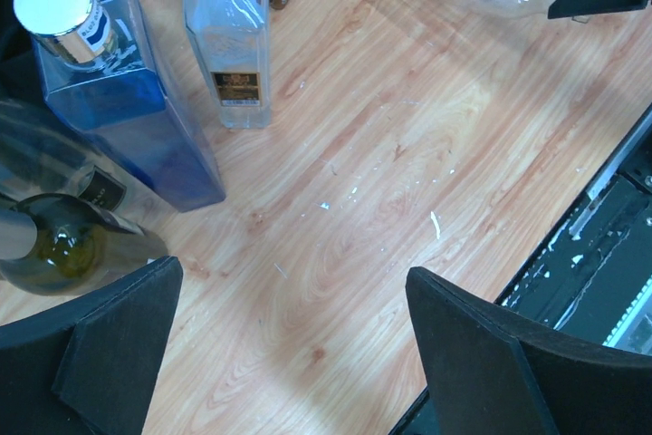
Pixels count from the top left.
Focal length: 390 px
> Left/right offset of the bottle located at 226,23 with respect to the end effector in centimetres?
Left: 5.5 cm
> Along the approach vector, what's the offset from the TCP to the bottle located at 226,23 in centimetres?
22.3 cm
